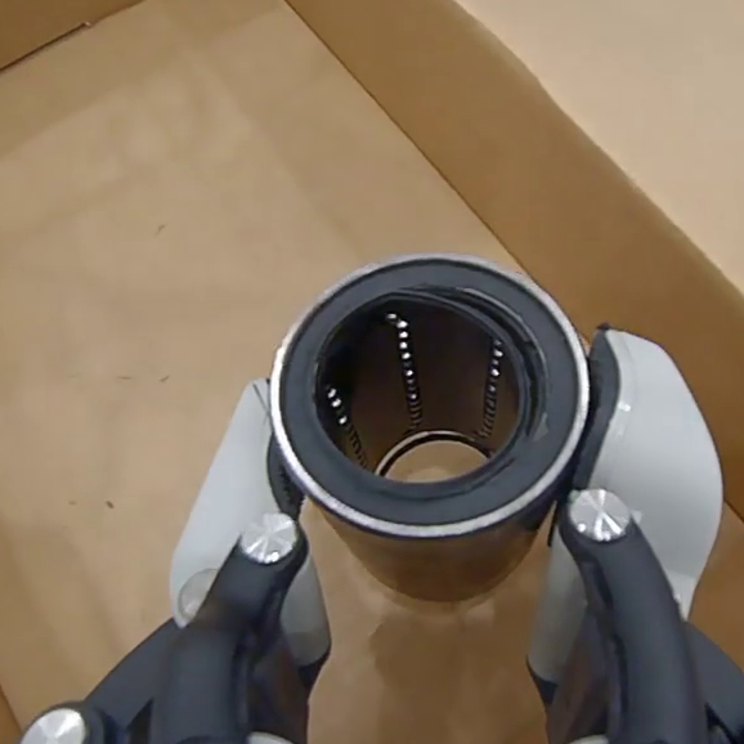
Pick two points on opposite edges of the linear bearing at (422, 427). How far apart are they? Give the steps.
Actual size ≈ 5.2 cm
Edge pixels: (331, 519), (550, 300)
Size in the image = sqrt((550 - 331)^2 + (519 - 300)^2) = 310 px
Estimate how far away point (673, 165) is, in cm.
15.1
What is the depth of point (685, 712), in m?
0.07
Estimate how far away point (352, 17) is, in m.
0.21
